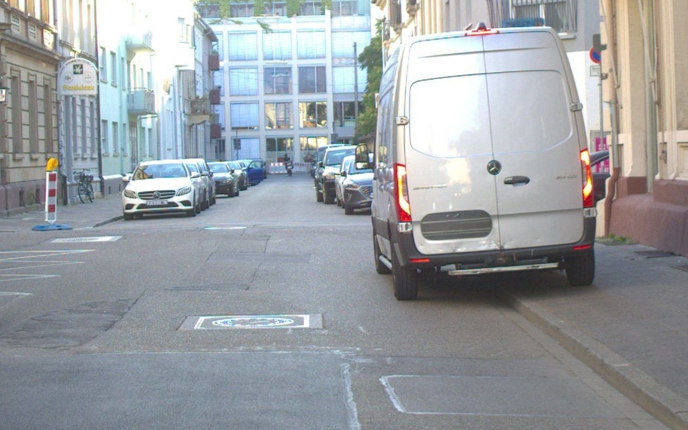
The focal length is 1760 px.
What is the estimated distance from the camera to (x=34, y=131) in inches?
1830

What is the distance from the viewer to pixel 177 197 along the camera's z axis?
43519 mm

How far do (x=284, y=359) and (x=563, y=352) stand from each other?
2268mm

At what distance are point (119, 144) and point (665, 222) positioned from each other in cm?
4689

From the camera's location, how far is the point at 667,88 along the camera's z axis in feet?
79.6

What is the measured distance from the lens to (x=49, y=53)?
48.7 m

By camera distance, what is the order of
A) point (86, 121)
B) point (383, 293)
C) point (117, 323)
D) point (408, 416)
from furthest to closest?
point (86, 121), point (383, 293), point (117, 323), point (408, 416)

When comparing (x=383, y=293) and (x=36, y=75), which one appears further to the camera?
(x=36, y=75)

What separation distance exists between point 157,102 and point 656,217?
53764mm

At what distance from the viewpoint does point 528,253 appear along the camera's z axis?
55.7ft

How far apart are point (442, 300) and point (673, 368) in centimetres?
635

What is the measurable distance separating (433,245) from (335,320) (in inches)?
67.7

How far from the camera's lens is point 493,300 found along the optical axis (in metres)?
17.7

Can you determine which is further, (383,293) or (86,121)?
(86,121)

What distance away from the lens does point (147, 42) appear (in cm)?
7512

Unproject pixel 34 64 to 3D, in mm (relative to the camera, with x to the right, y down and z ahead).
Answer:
(-8225, -3970, 46534)

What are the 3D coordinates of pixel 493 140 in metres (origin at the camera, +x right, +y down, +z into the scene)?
(1.44, -0.71, 16.95)

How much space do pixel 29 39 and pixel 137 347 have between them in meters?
31.6

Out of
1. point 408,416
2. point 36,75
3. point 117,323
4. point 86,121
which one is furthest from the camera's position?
point 86,121

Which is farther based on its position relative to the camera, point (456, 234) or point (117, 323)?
point (456, 234)

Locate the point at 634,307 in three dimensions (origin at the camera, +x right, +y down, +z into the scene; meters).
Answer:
(2.54, 0.80, 15.50)

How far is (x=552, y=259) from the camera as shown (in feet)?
55.8

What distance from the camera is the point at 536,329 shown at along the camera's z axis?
592 inches
